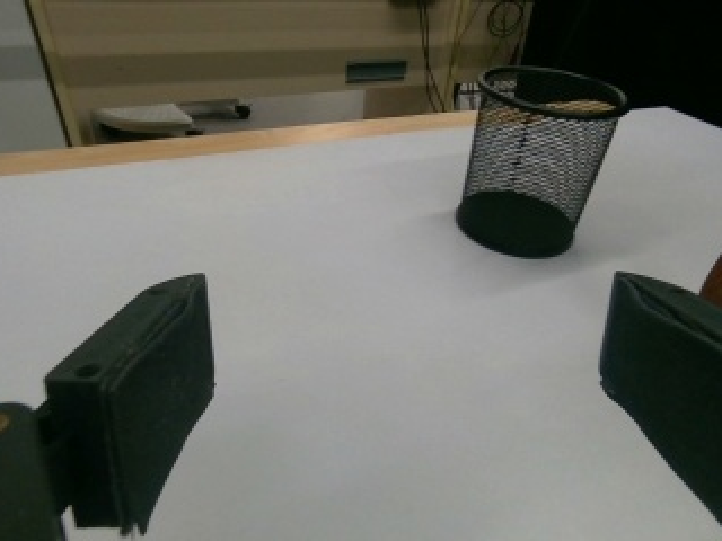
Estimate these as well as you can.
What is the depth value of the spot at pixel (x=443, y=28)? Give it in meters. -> 1.532 meters, roughly.
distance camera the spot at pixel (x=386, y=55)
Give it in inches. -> Roughly 60.1 inches.
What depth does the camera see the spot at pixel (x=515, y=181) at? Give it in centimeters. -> Looks like 29.6 centimeters.
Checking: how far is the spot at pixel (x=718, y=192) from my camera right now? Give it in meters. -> The spot at pixel (x=718, y=192) sits about 0.421 meters away.
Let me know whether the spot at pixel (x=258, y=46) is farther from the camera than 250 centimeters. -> No.
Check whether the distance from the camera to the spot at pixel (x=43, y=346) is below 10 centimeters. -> No.
